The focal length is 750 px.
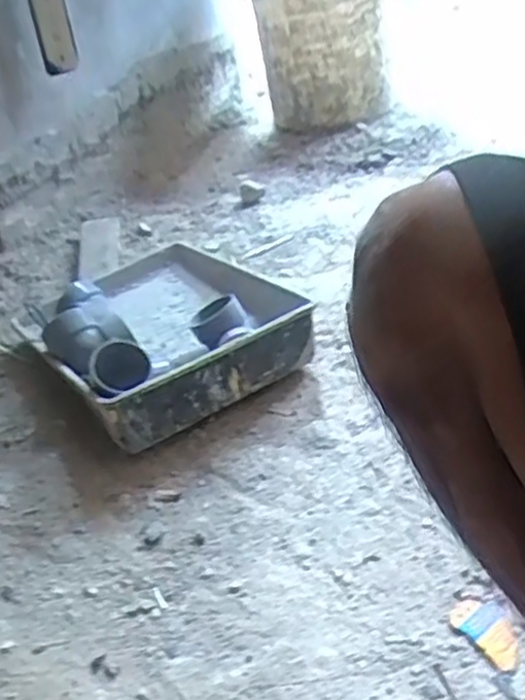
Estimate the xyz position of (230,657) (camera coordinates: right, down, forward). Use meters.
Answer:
(-0.027, 0.256, 0.606)

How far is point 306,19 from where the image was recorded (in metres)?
1.513

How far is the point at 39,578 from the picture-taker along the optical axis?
688 millimetres

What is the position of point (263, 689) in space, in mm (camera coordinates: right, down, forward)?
(0, 270, 579)

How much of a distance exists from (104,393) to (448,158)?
92.7 centimetres

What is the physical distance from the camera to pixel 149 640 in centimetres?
62.5

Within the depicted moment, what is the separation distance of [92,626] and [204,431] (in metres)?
0.253

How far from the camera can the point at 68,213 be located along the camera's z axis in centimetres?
127.6

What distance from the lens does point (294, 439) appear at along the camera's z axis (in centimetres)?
80.5

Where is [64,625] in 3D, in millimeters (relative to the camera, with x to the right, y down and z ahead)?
(-175, 243, 642)

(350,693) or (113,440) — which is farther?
(113,440)

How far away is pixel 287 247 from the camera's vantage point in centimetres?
116.8

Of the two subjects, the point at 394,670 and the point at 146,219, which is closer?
the point at 394,670

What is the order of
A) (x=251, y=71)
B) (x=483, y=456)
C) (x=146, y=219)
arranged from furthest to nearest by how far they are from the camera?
(x=251, y=71) → (x=146, y=219) → (x=483, y=456)

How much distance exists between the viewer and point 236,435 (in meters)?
0.818

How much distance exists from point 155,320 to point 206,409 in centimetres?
19.9

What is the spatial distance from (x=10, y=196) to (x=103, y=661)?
31.62 inches

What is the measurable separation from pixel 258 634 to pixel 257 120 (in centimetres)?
138.8

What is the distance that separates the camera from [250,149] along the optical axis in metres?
1.574

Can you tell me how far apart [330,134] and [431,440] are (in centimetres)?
129.7

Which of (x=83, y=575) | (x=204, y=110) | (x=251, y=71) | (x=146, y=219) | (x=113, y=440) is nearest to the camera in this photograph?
(x=83, y=575)

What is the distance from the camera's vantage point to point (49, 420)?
865mm

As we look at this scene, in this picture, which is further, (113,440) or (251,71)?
(251,71)
